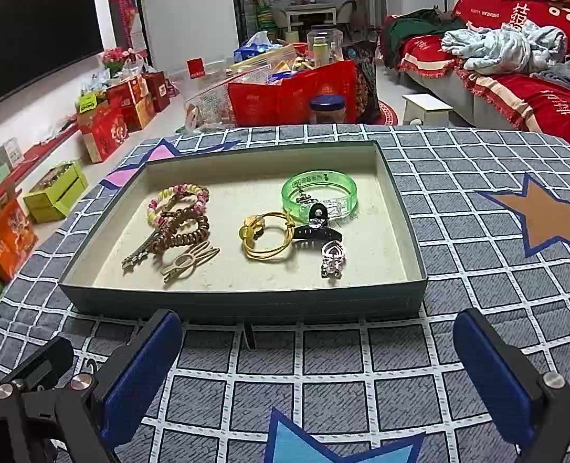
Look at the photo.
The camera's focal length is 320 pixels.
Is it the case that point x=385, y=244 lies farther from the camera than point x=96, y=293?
yes
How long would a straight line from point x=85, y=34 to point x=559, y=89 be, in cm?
328.1 centimeters
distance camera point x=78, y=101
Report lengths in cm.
213.5 centimeters
